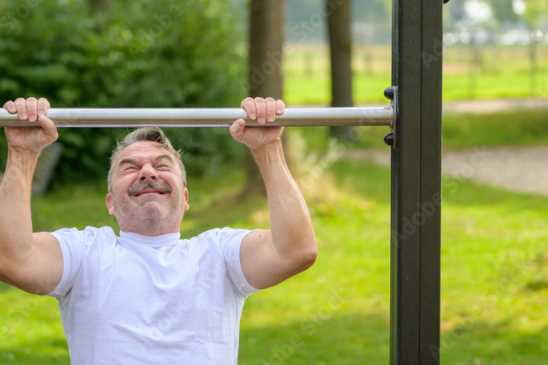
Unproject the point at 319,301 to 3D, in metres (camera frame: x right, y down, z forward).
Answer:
(0.36, 0.94, 6.93)

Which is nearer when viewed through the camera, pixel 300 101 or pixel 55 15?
pixel 55 15

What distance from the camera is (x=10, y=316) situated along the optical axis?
6308 mm

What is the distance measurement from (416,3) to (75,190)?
10.2 meters

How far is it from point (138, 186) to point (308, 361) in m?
3.41

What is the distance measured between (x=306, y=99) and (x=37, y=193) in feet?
74.0

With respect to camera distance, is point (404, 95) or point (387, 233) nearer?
point (404, 95)

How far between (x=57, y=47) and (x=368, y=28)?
175ft

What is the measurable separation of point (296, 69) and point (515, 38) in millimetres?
15258

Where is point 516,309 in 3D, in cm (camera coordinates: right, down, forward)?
(181, 95, 661)

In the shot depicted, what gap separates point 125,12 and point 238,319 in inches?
446

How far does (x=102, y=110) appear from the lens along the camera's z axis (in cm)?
208

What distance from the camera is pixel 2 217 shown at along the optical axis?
6.88 feet

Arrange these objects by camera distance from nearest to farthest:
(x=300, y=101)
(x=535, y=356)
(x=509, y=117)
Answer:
1. (x=535, y=356)
2. (x=509, y=117)
3. (x=300, y=101)

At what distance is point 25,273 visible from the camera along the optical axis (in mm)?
2140

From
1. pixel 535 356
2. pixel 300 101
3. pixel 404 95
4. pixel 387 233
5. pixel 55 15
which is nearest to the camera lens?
pixel 404 95

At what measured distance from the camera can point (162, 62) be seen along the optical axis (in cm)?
1312

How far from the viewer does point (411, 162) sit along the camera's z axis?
6.87 ft

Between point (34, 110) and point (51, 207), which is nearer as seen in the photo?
point (34, 110)

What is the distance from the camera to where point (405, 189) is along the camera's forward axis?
2.08 m

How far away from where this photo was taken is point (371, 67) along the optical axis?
4062 cm

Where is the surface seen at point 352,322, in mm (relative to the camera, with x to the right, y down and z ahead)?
(576, 1028, 6429)

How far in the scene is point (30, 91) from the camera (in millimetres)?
11779
